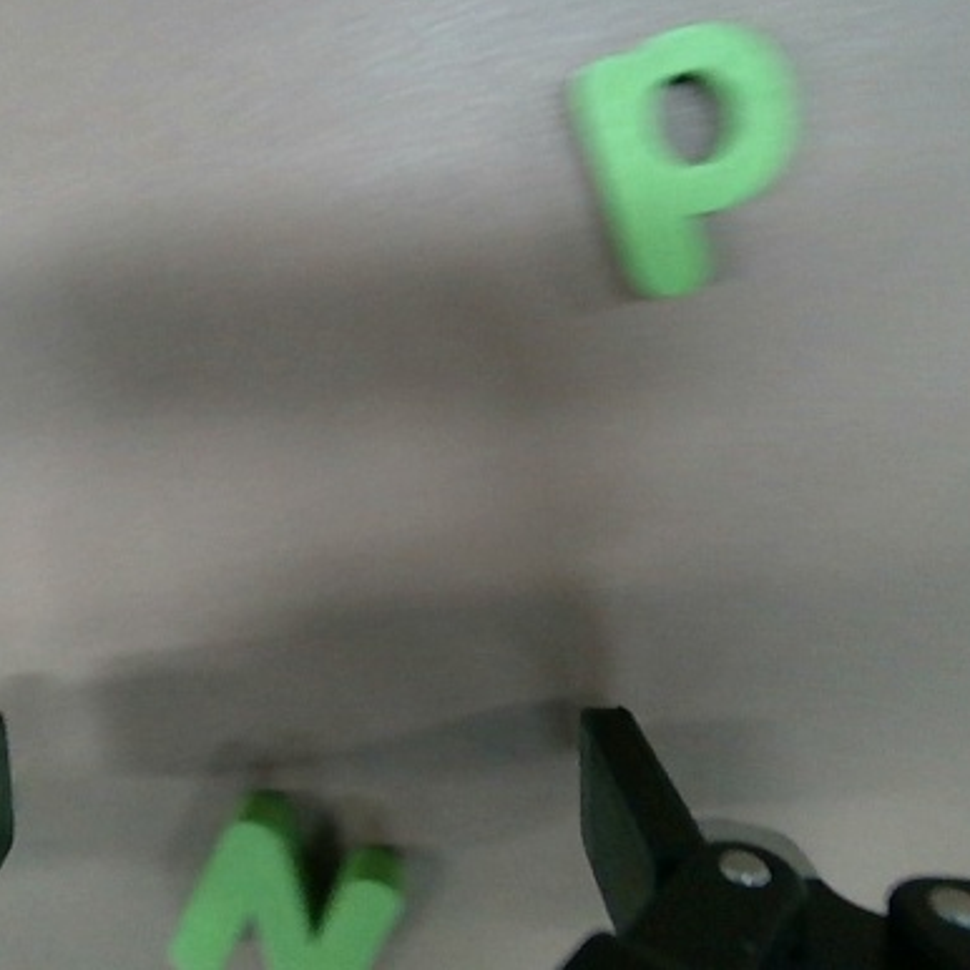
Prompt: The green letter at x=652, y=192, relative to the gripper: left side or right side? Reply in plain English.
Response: To reach the green letter at x=652, y=192, the hand has to go right.

